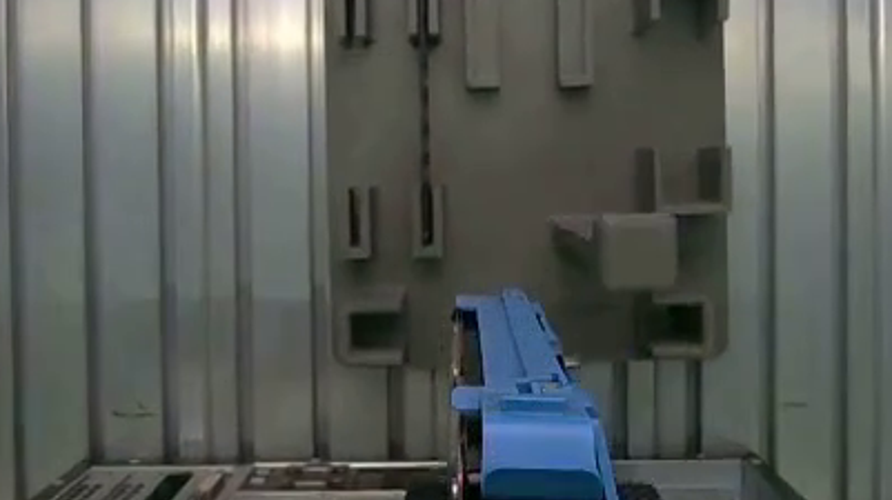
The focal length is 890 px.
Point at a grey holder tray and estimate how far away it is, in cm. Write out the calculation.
Pixel: (526, 98)
Edges: (327, 158), (729, 152)
Size in the image = √((729 − 327)² + (158 − 152)²) = 402 px
Actual size ≈ 20.3 cm
Distance = focal length × actual size ÷ size in the image = 890 × 20.3 ÷ 402 = 44.9 cm
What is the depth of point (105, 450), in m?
0.468
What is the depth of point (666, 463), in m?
0.462
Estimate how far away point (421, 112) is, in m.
0.458
